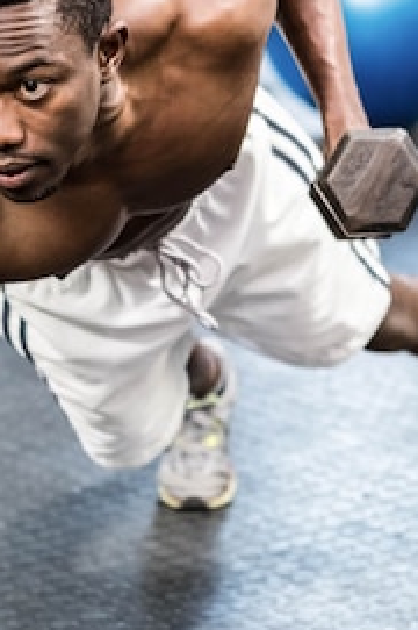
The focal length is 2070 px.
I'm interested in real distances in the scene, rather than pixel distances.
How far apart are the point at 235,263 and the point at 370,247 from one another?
0.23 meters

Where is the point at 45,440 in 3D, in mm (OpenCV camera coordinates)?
(-232, 177, 2931)

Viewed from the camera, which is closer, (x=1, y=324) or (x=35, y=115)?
(x=35, y=115)

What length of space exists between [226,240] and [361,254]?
213mm

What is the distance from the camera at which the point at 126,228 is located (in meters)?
1.98

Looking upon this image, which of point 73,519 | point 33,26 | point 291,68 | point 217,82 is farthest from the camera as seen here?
point 291,68

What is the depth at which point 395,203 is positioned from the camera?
5.37 ft

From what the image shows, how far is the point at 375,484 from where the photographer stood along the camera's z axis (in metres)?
2.69

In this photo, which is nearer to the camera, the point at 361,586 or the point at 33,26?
the point at 33,26

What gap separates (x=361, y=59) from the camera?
4252 mm

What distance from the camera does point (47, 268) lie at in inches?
69.6

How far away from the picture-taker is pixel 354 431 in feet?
9.51

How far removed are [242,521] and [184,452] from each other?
119 millimetres

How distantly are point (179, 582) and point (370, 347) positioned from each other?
1.18ft

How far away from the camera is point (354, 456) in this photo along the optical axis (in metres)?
2.80

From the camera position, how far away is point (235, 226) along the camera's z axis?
2.10 m

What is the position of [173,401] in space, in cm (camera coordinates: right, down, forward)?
(-4, 9, 226)

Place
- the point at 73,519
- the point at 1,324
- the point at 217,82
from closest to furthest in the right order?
the point at 217,82 < the point at 1,324 < the point at 73,519

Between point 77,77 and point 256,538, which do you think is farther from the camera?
point 256,538

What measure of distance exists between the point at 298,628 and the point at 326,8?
73 centimetres

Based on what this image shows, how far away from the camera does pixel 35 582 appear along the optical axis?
2431 millimetres

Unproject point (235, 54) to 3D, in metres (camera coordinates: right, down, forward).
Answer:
(0.02, -0.22, 1.78)

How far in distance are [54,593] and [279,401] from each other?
734mm
